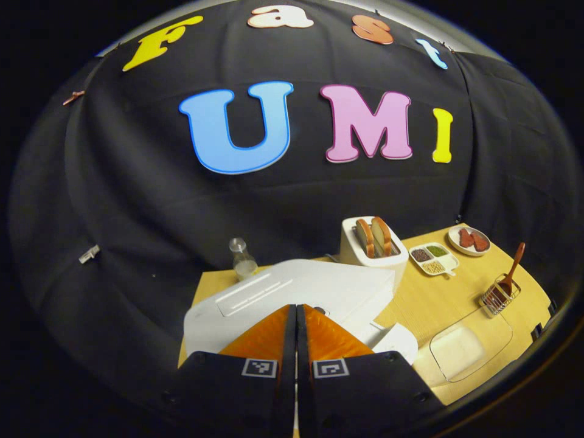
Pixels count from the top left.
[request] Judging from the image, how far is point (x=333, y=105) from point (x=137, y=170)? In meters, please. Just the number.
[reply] 0.626
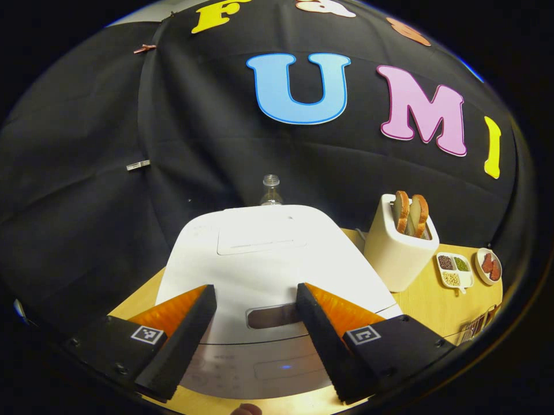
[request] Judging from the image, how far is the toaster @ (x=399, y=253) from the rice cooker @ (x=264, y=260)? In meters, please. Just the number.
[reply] 0.265
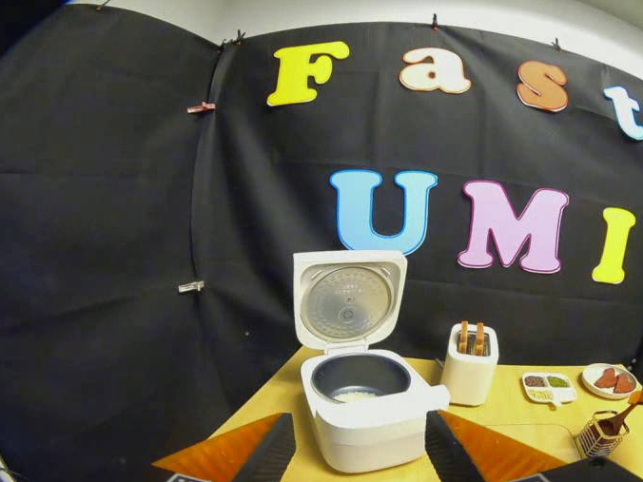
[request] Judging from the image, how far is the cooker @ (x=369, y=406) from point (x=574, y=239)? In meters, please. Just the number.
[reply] 0.863
